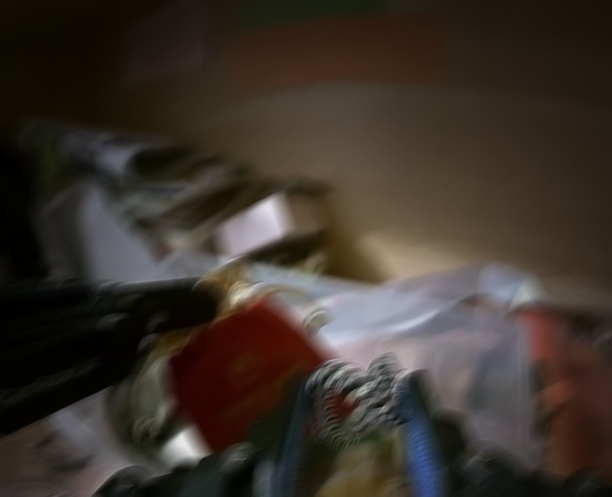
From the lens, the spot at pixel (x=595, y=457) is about 15.4 centimeters away.
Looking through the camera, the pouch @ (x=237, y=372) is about 15.9 centimeters away.
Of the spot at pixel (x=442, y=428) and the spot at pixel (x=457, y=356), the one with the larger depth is the spot at pixel (x=457, y=356).
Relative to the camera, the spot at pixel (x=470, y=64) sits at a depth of 24.8 centimeters.
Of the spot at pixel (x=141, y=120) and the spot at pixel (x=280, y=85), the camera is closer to the spot at pixel (x=280, y=85).
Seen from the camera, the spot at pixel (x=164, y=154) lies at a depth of 34.0 centimeters.
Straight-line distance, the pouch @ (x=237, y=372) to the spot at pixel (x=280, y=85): 27.2 centimeters.
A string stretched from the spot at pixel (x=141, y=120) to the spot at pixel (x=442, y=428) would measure 47.6 centimeters.
